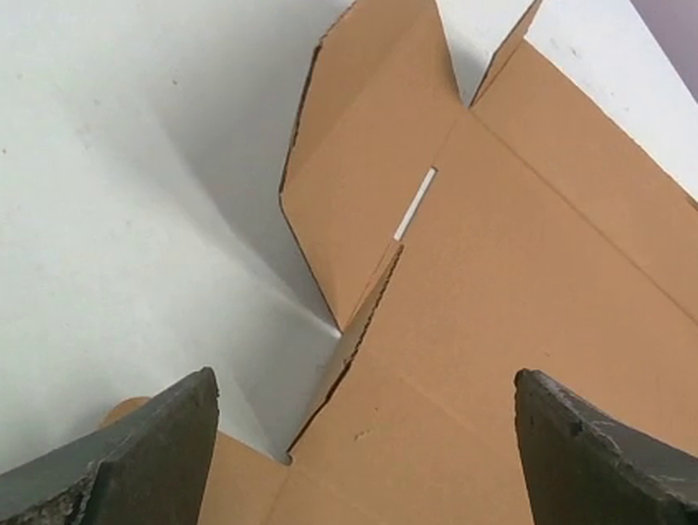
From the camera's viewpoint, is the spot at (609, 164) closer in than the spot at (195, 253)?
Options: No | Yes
No
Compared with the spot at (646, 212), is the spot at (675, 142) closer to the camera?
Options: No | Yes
No
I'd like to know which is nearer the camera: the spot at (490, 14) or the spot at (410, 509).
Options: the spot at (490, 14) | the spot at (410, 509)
the spot at (410, 509)
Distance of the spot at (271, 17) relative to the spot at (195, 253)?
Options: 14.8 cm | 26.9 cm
14.8 cm
